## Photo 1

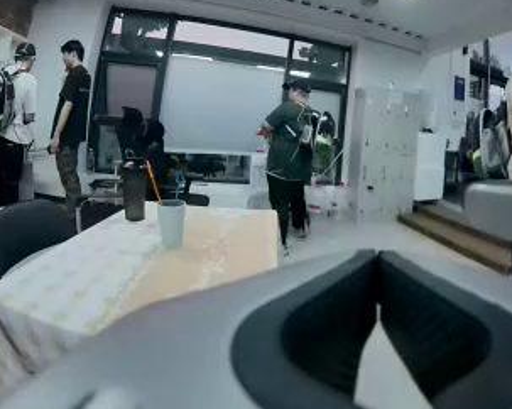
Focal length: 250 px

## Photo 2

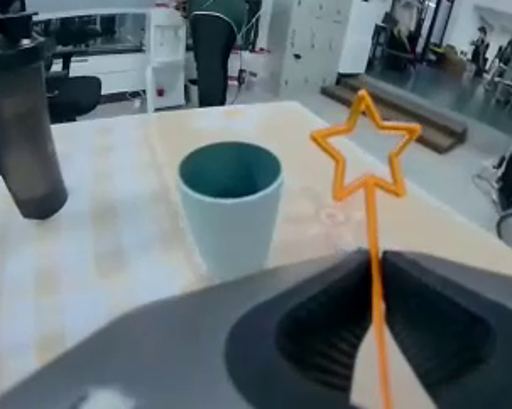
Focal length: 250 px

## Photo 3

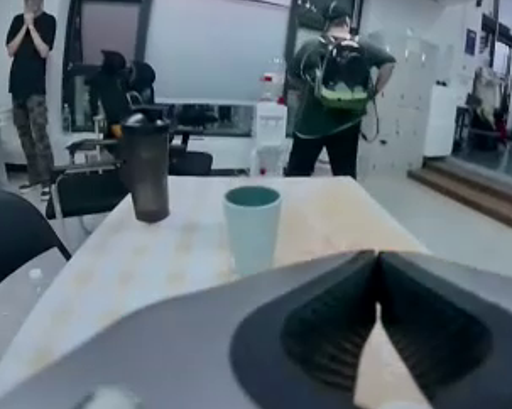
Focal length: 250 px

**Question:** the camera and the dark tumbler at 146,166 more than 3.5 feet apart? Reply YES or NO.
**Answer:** NO

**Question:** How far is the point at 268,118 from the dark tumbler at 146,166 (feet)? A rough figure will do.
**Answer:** 7 feet

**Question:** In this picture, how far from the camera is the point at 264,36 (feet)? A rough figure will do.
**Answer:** 9 feet

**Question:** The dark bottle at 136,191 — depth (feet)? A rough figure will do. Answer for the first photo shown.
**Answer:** 3 feet

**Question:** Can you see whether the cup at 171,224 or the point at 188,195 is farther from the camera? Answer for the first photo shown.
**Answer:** the point at 188,195

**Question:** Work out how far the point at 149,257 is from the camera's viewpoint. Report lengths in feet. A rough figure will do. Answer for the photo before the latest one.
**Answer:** 1 foot

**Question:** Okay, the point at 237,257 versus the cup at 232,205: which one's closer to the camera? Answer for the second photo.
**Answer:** the cup at 232,205

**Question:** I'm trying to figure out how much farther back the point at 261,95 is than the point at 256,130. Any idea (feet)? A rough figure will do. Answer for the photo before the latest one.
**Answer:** 7 feet

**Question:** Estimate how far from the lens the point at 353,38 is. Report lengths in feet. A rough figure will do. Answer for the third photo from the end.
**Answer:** 9 feet

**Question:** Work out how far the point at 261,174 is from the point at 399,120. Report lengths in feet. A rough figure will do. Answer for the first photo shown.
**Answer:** 6 feet

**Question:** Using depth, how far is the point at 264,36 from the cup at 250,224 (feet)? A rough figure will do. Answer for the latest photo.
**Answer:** 10 feet

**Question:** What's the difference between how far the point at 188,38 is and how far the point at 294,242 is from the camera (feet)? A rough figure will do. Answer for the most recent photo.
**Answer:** 7 feet

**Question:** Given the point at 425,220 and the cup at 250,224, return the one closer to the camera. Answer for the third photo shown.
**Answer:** the cup at 250,224

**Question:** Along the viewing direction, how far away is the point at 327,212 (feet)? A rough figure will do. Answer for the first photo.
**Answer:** 11 feet

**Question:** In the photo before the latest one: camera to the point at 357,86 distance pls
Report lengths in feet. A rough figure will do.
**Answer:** 9 feet

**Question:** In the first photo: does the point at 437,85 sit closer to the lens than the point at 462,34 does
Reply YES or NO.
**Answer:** NO

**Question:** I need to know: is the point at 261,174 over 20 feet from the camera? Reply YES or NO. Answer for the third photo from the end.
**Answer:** NO

